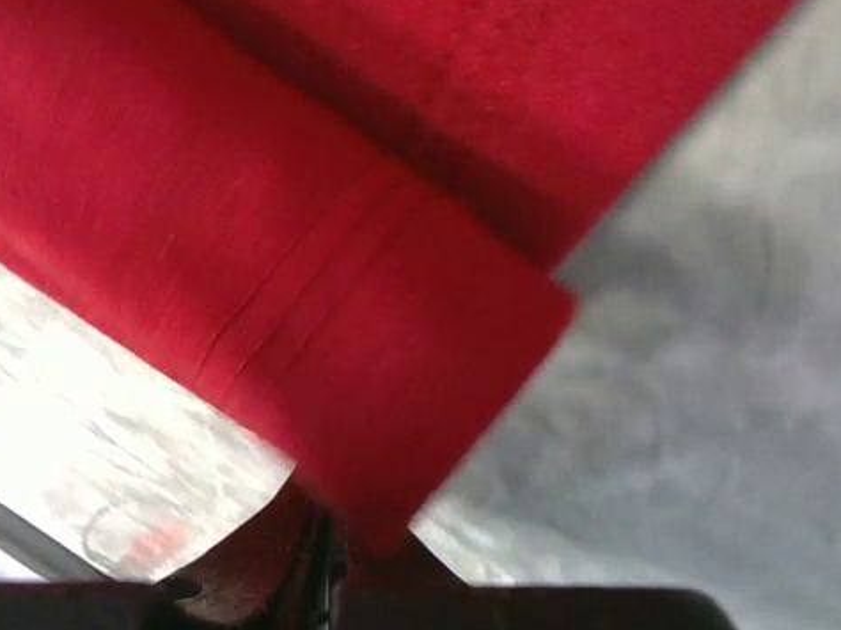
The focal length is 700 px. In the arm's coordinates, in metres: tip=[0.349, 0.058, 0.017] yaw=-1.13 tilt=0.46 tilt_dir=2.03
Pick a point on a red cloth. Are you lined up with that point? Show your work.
Red cloth: pixel (38, 93)
Where the gripper would land: (346, 444)
Gap right in the image: about -0.035 m
Gap up in the image: about 0.080 m
Image right, in the arm's axes = (cos(yaw), sin(yaw)) = (cos(-1.13), sin(-1.13)) = (0.427, -0.904)
Image up, in the arm's axes = (-sin(yaw), cos(yaw)) = (0.904, 0.427)
Move = gap right * image right + gap up * image up = -0.035 * (0.427, -0.904) + 0.080 * (0.904, 0.427) = (0.057, 0.066) m
New position = tip + move = (0.349, 0.058) + (0.057, 0.066) = (0.406, 0.124) m
Length of the move = sqrt(0.057^2 + 0.066^2) = 0.087 m
Lined up (within 0.02 m)? 0.087 >= 0.02, so no
